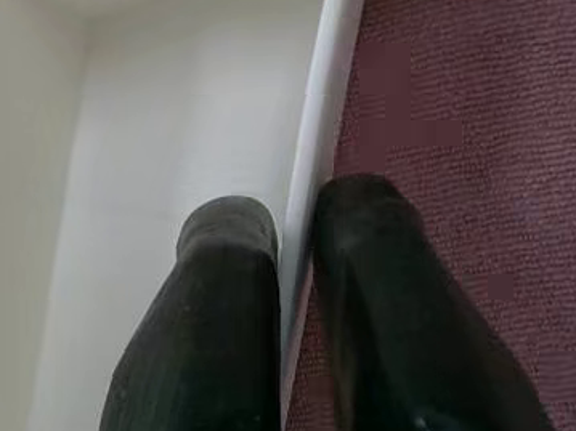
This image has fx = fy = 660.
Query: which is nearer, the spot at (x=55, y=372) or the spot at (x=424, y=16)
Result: The spot at (x=424, y=16).
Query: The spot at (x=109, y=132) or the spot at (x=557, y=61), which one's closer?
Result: The spot at (x=557, y=61).
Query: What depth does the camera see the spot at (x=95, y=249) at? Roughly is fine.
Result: 5 inches.
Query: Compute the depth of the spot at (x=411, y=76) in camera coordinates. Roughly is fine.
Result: 5 inches.
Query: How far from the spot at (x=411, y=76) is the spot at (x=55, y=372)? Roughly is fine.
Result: 4 inches.
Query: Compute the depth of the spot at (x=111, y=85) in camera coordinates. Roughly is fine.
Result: 5 inches.
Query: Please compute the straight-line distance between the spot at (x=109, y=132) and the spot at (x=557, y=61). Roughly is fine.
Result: 4 inches.
